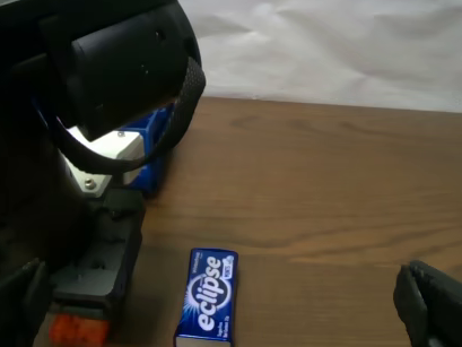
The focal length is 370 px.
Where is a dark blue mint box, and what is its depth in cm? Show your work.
Location: (208, 313)
Edge pixels: (186, 297), (234, 299)
Size in pixels = √((234 − 186)² + (299 − 297)²) = 48 px
Physical size ≈ 3.4 cm
Distance from the camera = focal length × physical size ÷ size in pixels = 370 × 3.4 ÷ 48 = 26.2 cm
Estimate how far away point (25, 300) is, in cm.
8.5
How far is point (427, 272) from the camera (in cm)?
8.8
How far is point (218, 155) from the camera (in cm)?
46.7
